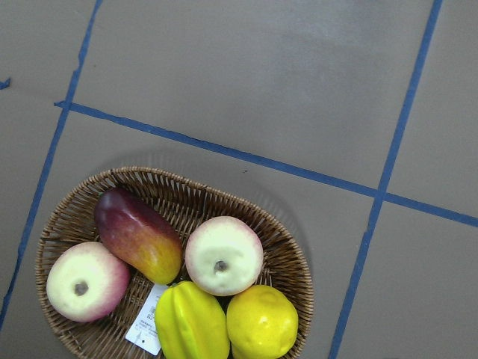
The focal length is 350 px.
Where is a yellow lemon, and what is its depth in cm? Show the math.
Pixel: (261, 317)
Endpoints: (226, 321), (297, 321)
Size in the image = 297 - 226 = 71 px
True size: about 7.0 cm
Depth = focal length * true size / size in the image = 350 * 7.0 / 71 = 34.5 cm
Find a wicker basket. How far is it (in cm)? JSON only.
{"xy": [187, 202], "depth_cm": 40.0}
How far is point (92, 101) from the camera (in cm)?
43.4
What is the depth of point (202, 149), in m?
0.419
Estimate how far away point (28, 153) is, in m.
0.439
